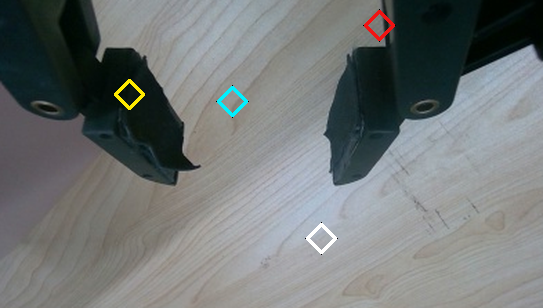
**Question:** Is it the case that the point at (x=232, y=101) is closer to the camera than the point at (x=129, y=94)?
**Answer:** no

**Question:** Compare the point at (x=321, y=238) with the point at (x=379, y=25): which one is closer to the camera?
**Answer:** the point at (x=379, y=25)

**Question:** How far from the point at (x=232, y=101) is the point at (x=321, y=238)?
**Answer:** 119 millimeters

